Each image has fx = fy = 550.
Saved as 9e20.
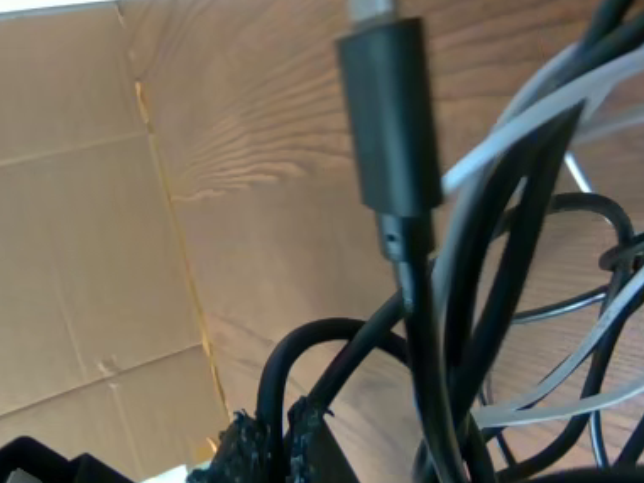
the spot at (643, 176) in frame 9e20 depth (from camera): 9.3in
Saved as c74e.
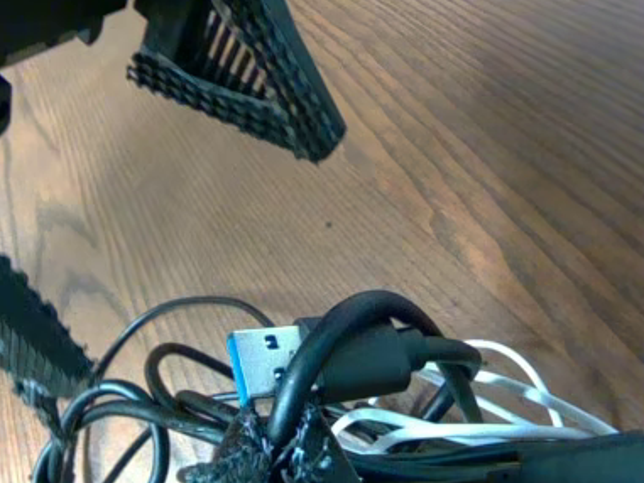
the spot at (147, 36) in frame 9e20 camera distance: 31.0in
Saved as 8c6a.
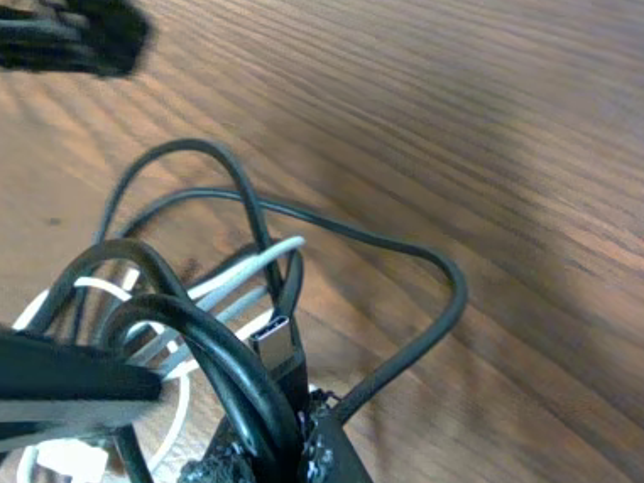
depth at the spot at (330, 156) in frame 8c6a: 10.0in
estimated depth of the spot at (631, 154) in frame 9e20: 9.4in
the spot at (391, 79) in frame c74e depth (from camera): 14.7in
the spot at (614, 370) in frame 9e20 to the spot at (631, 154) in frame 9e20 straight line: 4.0in
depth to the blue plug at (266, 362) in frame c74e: 4.4in
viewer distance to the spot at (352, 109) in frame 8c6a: 10.4in
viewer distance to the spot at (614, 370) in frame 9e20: 10.7in
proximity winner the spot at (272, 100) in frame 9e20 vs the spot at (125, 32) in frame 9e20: The spot at (272, 100) in frame 9e20
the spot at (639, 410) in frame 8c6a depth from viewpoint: 7.3in
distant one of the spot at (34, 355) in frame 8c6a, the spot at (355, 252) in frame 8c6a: The spot at (355, 252) in frame 8c6a
